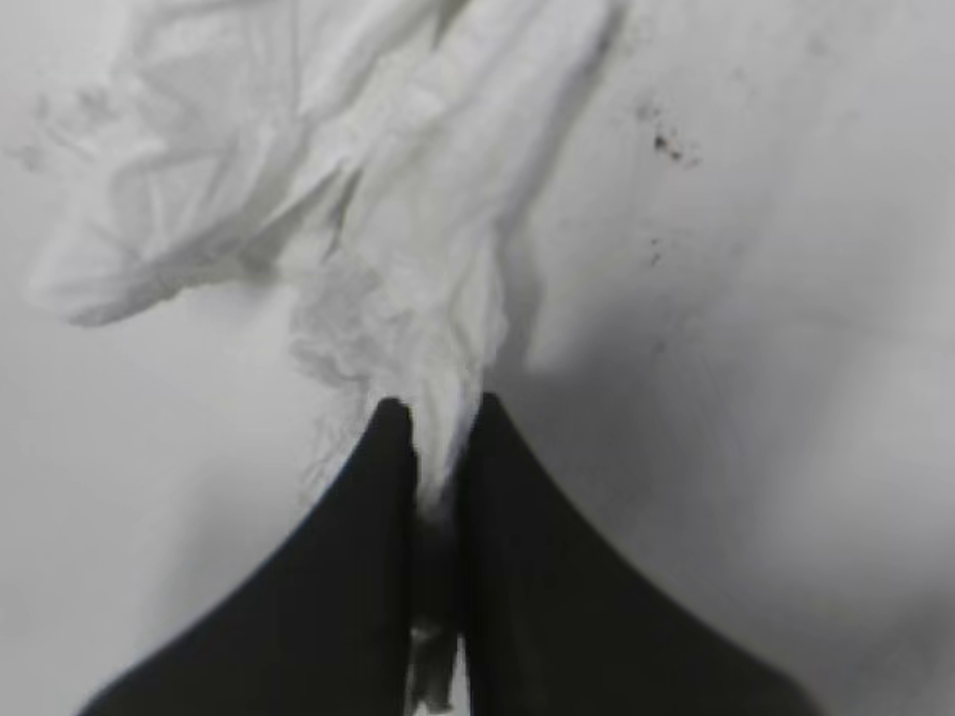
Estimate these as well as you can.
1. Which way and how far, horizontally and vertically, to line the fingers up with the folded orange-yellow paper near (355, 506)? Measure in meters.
no folded orange-yellow paper in this image
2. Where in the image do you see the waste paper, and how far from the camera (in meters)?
(347, 164), 0.115 m
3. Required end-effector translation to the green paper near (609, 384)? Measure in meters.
not visible
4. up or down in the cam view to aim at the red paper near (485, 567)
not in frame
